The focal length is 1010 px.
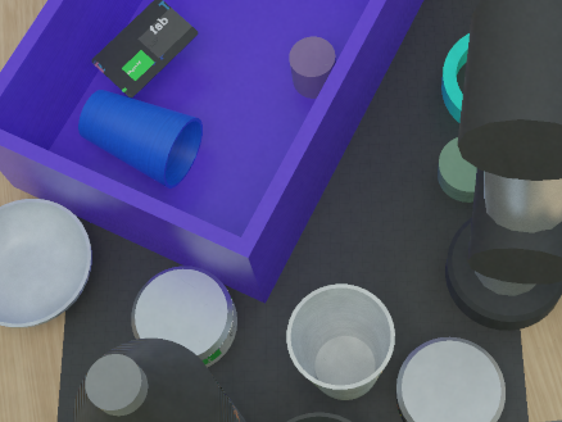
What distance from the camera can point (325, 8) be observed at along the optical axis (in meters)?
0.964

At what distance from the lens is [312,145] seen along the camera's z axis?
31.29 inches

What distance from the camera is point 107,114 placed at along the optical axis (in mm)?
876

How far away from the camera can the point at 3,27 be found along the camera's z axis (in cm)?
99.6

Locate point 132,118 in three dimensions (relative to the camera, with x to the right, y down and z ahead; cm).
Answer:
(-12.7, -7.9, 86.9)

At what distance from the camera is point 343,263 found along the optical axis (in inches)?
34.30

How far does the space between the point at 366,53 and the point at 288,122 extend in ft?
0.391

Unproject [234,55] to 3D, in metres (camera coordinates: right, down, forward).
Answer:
(-0.044, -0.146, 0.954)

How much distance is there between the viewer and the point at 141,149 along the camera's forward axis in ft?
2.831

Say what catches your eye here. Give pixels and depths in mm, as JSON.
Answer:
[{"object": "can", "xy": [186, 312], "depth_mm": 832}, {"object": "bowl", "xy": [25, 263], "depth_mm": 895}]

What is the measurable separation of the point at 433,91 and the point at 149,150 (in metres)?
0.265

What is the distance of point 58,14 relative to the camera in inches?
33.70

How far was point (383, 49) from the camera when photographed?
2.906ft
